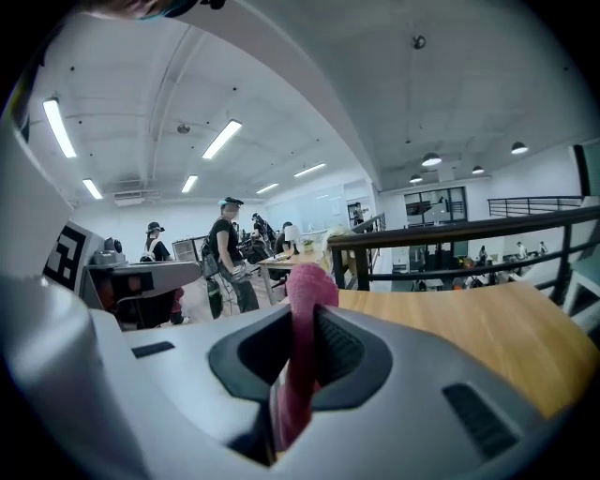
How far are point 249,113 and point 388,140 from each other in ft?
11.882

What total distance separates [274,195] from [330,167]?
2638 millimetres

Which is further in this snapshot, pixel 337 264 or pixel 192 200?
pixel 192 200

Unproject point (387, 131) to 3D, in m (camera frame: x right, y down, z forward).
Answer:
(2.143, -2.665, 2.831)

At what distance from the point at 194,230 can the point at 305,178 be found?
467.7cm

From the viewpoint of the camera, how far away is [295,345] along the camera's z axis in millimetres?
87

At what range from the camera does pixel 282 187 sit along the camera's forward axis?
5908 millimetres

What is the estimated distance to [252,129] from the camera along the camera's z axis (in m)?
2.877

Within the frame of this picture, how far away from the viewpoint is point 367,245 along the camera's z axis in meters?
0.694

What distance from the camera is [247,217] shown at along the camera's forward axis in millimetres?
5562

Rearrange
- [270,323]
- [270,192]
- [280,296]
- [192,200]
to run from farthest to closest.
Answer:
[270,192] → [192,200] → [280,296] → [270,323]

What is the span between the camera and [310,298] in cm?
9.9

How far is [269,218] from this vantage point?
6.012m

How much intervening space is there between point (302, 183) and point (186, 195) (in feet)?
14.813

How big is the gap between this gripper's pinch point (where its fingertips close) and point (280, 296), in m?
2.455

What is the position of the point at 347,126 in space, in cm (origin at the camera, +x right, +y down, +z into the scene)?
(50.6, -128.0, 137.4)

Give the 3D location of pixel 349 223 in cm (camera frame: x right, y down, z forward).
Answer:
(161.1, -42.6, 490.4)

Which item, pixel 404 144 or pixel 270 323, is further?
pixel 404 144

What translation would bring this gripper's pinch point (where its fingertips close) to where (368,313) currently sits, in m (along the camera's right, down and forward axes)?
(0.254, 0.245, 0.366)

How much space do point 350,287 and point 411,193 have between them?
5.762m

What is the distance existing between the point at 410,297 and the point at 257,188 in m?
6.448

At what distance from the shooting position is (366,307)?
20.07 inches

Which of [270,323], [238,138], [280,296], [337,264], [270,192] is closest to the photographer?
[270,323]

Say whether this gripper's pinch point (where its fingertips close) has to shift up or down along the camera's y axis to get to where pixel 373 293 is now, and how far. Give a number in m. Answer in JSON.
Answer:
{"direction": "down", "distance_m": 0.219}

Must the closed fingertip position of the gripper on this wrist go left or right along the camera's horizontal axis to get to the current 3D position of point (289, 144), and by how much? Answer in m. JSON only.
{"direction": "left", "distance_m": 0.438}

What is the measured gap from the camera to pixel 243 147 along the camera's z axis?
137.11 inches

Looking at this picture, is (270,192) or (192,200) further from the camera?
(270,192)
